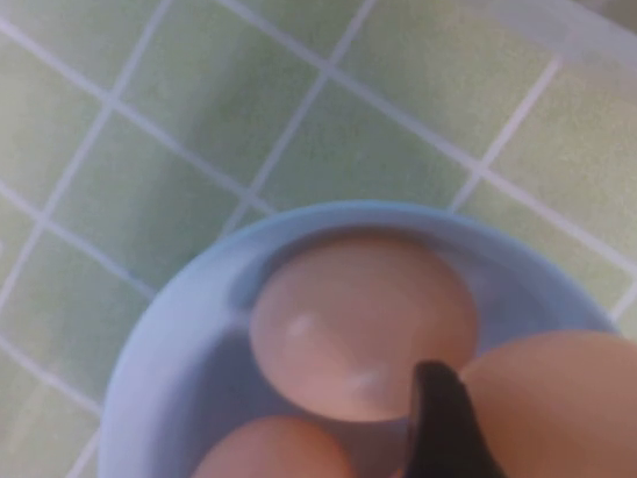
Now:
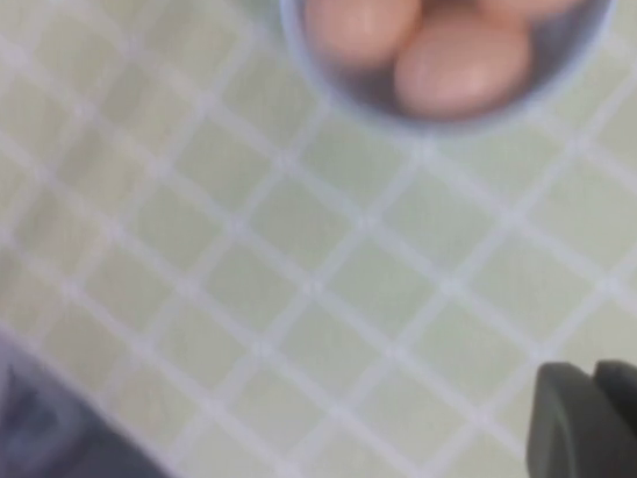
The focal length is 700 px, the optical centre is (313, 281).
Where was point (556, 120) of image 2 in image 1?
out of view
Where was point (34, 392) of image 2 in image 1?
out of view
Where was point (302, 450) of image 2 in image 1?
out of view
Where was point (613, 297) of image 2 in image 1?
out of view
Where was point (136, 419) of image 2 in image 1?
out of view
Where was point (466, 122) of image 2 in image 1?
out of view
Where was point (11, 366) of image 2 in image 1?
out of view
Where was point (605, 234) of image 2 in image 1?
out of view
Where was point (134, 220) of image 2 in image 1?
out of view
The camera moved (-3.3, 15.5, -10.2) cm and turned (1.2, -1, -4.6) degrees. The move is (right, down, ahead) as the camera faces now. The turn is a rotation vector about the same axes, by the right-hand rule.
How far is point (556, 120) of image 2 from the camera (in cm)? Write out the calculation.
Same point in image 1: out of view, so can't triangulate
Depth: about 29.2 cm
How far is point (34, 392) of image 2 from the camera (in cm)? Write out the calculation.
Same point in image 1: out of view, so can't triangulate
Depth: about 36.7 cm
